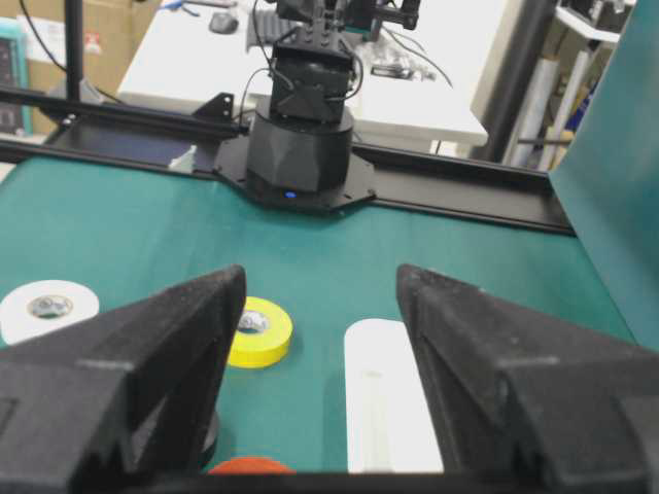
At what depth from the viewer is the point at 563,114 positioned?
2.98 m

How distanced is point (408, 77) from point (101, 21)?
3.990 ft

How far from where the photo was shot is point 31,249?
2.123ft

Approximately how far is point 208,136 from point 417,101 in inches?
20.57

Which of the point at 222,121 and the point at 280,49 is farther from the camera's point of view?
the point at 222,121

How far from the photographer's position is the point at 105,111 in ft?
3.12

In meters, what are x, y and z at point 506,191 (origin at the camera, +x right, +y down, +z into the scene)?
(0.264, -0.095, 0.978)

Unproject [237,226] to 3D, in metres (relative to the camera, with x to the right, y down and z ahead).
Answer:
(-0.099, -0.034, 0.752)

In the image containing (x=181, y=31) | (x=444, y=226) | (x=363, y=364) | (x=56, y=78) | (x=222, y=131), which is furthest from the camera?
(x=56, y=78)

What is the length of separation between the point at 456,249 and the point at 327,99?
232 millimetres

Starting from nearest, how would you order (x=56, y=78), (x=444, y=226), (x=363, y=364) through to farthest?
(x=363, y=364)
(x=444, y=226)
(x=56, y=78)

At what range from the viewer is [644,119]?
769 mm

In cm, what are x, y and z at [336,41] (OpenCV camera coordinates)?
(1.2, -24.0, 74.4)

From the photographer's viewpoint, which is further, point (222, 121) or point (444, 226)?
point (222, 121)

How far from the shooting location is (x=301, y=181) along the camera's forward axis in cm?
80.6

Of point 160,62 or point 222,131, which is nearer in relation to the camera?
point 222,131

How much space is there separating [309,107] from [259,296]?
9.72 inches

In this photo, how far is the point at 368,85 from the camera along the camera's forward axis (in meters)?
1.35

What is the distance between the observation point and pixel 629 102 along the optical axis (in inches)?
31.75

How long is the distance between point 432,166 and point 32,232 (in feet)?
1.87

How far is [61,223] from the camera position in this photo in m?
0.69

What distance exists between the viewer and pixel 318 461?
483 mm

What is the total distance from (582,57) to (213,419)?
278.2 centimetres
